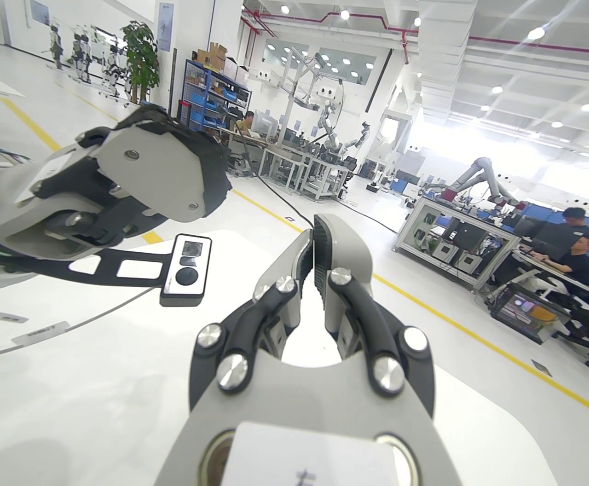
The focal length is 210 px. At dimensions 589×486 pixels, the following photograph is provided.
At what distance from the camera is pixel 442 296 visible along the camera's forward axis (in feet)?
7.905

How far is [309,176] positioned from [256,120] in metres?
1.495

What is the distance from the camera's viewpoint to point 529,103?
176.13 inches

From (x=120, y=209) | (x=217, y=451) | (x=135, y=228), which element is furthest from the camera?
(x=135, y=228)

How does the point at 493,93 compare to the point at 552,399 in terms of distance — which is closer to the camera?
the point at 552,399

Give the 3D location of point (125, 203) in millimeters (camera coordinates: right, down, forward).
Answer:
(-100, -13, 110)

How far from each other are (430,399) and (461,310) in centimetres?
288.1

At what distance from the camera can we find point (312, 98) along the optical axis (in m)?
4.535

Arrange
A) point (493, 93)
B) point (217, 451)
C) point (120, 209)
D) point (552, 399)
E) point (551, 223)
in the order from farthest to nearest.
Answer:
point (493, 93) > point (551, 223) > point (552, 399) > point (120, 209) > point (217, 451)

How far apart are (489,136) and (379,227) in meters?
4.334

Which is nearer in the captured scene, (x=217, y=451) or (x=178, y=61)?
(x=217, y=451)

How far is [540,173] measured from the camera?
14.895 feet

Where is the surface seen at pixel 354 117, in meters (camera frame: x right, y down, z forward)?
(1.151, -3.033, 5.631)

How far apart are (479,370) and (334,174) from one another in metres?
3.711

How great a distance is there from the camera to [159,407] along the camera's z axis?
29.0 centimetres

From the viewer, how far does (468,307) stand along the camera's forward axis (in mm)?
2381

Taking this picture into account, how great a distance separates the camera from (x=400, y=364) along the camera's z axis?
0.061m

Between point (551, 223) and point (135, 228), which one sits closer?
point (135, 228)

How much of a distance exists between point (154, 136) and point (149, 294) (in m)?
0.470

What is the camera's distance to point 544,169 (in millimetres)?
4513

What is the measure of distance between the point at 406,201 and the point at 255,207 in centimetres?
471.5

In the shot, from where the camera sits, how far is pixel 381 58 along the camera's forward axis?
5.471m

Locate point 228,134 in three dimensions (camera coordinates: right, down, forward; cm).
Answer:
(-159.5, -177.1, 390.9)
